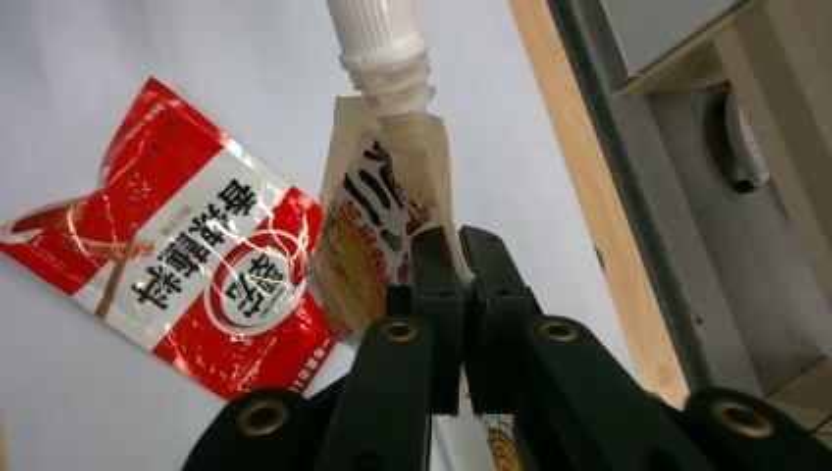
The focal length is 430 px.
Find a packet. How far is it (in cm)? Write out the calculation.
Position in the image: (177, 250)
Opposite edges: (100, 181), (327, 352)
Apparent span = sqrt((327 - 100)**2 + (352 - 181)**2) = 284 px
Physical span ~ 19.2 cm
Distance from the camera = focal length * physical span / apparent span = 430 * 19.2 / 284 = 29.1 cm
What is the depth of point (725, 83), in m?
1.737
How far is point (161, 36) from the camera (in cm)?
33.7
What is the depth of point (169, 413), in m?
0.278
